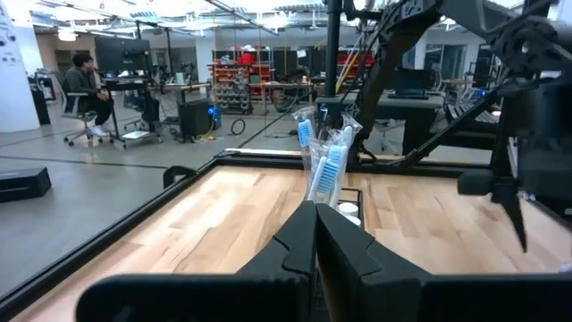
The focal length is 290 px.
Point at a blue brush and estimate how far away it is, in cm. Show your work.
Location: (305, 125)
Edges: (304, 121), (307, 146)
Span in the image = sqrt((307 - 304)**2 + (146 - 121)**2) = 25 px
Real span ~ 3.3 cm
Distance from the camera = focal length * real span / span in the image = 290 * 3.3 / 25 = 38.3 cm
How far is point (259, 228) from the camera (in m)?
0.535
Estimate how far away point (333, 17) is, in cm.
111.2
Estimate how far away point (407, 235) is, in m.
0.506
